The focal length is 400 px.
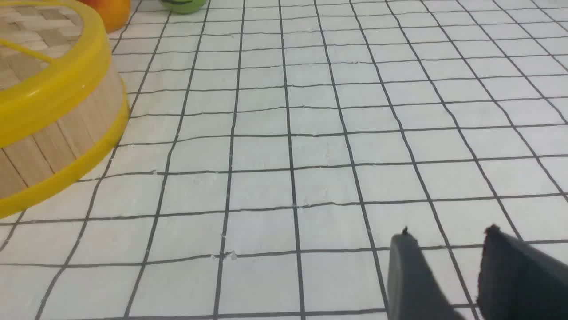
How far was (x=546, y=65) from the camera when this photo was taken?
412 mm

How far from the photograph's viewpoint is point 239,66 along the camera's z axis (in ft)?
1.412

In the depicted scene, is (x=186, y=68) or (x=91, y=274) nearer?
(x=91, y=274)

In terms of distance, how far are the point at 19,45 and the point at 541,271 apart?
33.4cm

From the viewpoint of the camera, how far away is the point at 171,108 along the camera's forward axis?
0.378m

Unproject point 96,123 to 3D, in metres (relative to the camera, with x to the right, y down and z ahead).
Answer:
(-0.153, -0.034, 0.316)

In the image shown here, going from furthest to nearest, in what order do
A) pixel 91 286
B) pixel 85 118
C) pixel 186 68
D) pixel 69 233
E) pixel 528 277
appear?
pixel 186 68 > pixel 85 118 > pixel 69 233 > pixel 91 286 > pixel 528 277

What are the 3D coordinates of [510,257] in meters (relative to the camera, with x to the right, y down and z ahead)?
(0.051, 0.021, 0.094)

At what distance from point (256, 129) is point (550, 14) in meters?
0.411

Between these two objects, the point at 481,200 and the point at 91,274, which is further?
the point at 481,200

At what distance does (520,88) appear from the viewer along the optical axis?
38.4 cm

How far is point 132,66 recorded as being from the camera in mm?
437

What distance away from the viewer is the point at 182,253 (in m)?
0.260

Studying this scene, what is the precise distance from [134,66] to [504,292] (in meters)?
0.427

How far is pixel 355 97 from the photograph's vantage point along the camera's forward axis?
38.1 cm

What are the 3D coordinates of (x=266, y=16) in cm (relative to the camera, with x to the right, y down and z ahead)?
(-3.4, -19.5, 52.1)

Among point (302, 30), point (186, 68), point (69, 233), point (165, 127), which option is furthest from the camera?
point (302, 30)

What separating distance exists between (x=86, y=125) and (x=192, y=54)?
178 mm

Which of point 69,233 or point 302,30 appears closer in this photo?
point 69,233

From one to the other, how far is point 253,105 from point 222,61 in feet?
0.308

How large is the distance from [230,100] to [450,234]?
22.8 cm

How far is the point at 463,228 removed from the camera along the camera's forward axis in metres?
0.268

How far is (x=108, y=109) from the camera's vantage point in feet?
1.082
